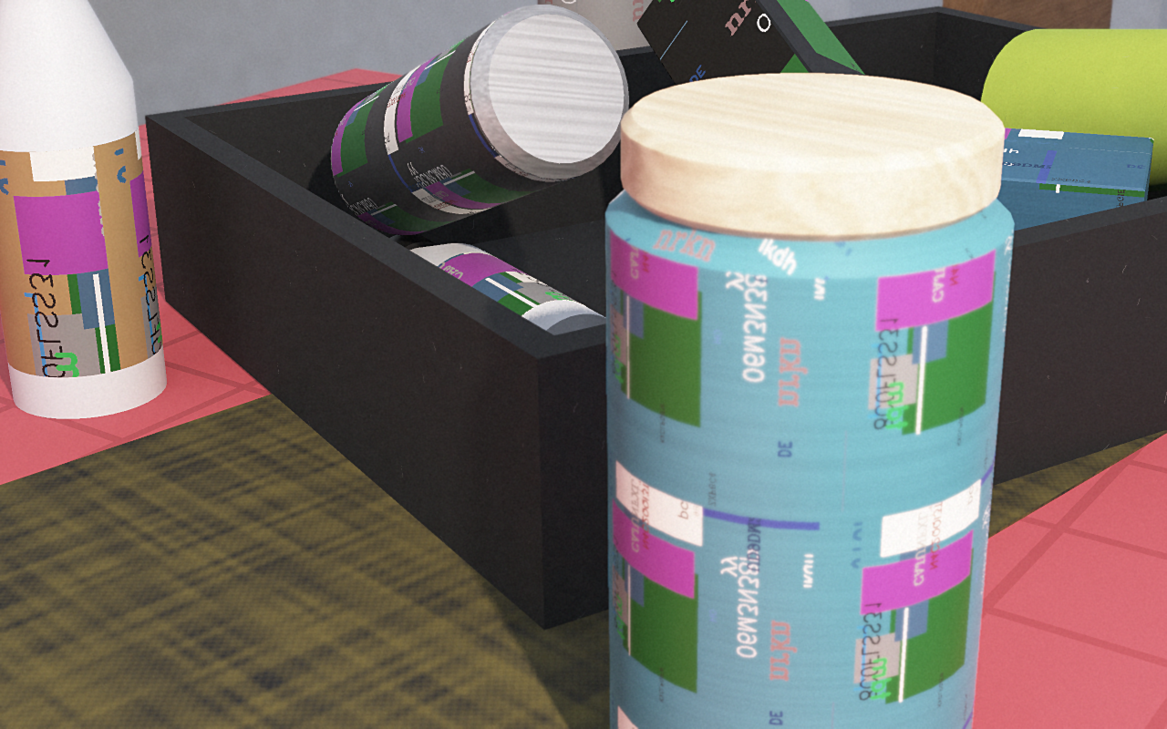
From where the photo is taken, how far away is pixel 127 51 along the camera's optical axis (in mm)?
4418

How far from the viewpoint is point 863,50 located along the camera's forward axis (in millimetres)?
809

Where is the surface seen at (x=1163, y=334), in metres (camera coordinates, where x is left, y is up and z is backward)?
(-0.181, 0.009, -0.532)

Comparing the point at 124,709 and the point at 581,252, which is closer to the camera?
the point at 124,709

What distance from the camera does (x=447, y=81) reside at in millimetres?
516

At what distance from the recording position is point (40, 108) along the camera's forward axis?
53.2cm

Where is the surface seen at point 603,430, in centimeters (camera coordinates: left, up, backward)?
(-0.5, -1.7, -42.7)

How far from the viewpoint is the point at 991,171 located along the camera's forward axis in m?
0.31

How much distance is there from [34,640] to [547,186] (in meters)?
0.20

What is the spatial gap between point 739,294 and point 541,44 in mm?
229

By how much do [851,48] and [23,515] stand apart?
462 mm

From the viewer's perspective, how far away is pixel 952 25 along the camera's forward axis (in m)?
0.82

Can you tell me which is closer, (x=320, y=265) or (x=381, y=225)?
(x=320, y=265)

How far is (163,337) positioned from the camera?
2.103 ft

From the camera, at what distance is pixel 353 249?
1.627 feet

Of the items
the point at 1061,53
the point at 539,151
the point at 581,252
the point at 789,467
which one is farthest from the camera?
the point at 581,252

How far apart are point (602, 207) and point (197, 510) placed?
304 mm
